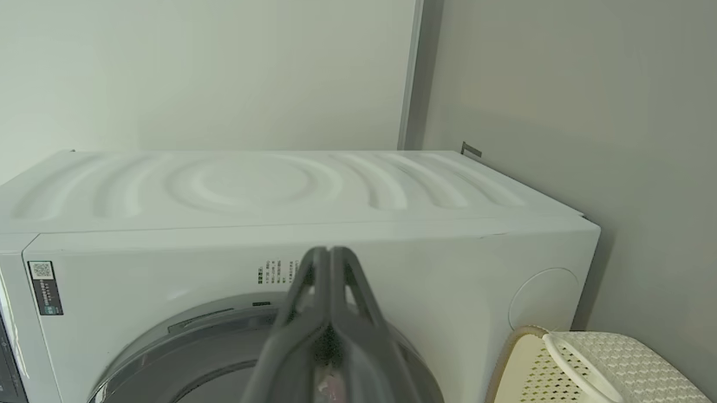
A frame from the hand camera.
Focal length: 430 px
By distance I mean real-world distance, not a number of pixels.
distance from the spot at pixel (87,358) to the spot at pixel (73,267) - 0.114m
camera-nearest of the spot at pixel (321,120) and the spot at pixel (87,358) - the spot at pixel (87,358)
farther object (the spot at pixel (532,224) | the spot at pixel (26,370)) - the spot at pixel (532,224)
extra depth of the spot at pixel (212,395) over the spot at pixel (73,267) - 0.088m
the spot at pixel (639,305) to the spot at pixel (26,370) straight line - 0.726m
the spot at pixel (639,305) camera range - 0.533m
